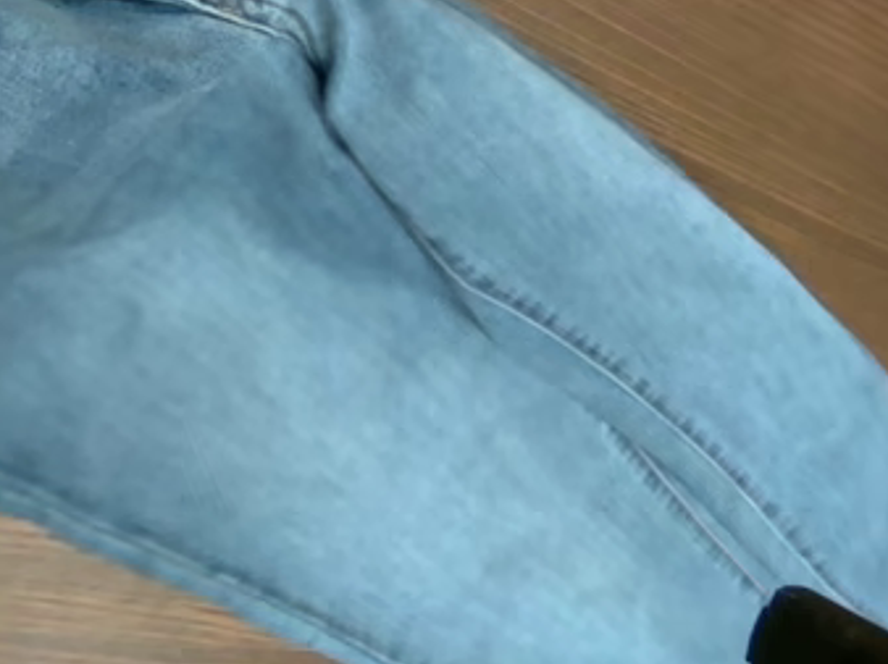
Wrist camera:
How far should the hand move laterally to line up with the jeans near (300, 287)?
The lateral offset of the jeans near (300, 287) from the gripper fingertips is 2.2 centimeters to the left.
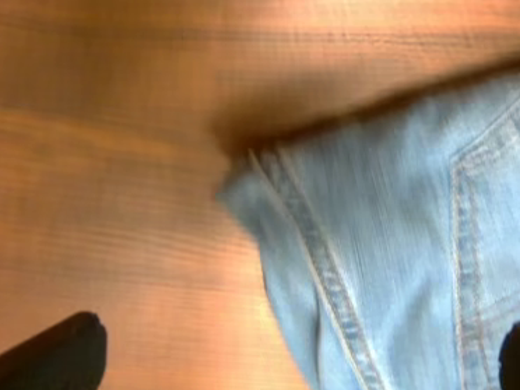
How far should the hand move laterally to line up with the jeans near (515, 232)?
The lateral offset of the jeans near (515, 232) from the gripper fingertips is 10.7 centimeters to the right.
